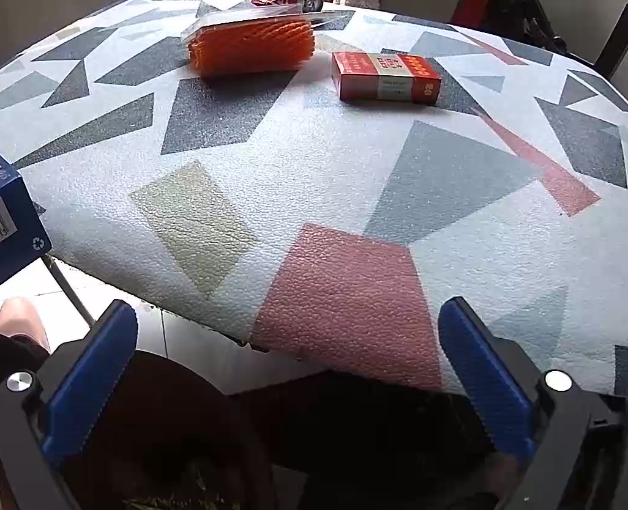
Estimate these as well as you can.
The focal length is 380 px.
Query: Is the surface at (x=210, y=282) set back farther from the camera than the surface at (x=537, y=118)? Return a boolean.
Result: False
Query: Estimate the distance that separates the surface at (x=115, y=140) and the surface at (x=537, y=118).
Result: I'd say 37 cm.
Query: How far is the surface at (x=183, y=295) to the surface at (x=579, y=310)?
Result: I get 20 cm.
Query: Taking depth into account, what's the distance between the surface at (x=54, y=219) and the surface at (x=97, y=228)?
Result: Just about 4 cm.
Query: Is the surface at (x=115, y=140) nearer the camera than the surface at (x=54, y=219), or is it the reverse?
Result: Pretty sure it's the surface at (x=54, y=219).
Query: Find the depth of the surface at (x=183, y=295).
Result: 17 cm.
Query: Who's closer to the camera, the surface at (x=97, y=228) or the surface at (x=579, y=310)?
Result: The surface at (x=579, y=310) sits closer.
